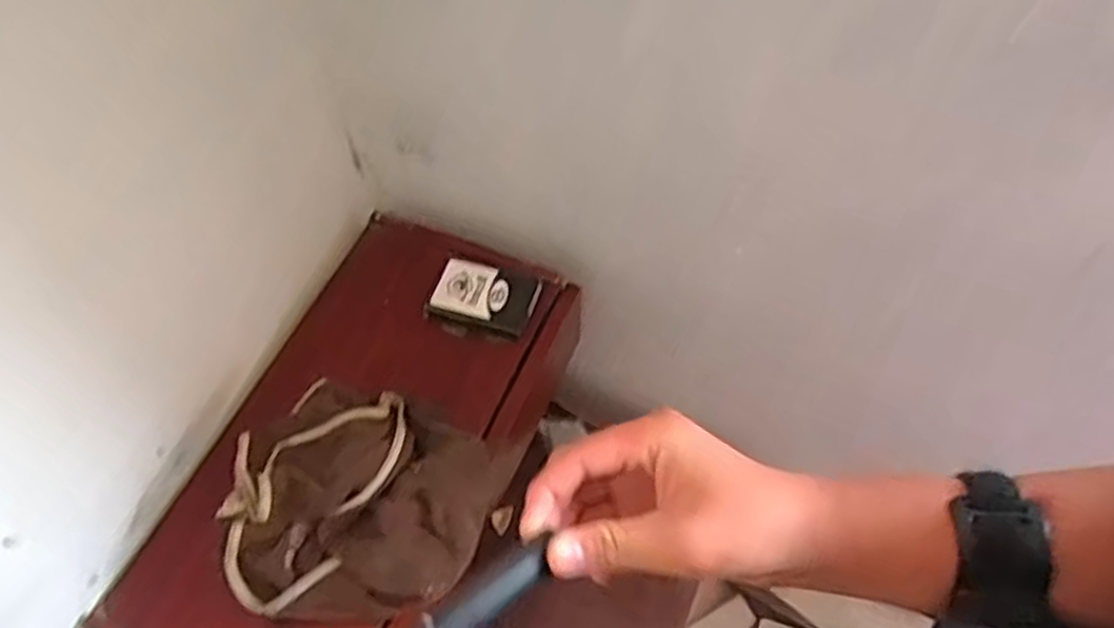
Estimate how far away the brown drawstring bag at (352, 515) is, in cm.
59.9
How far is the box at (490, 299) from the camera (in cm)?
71.4
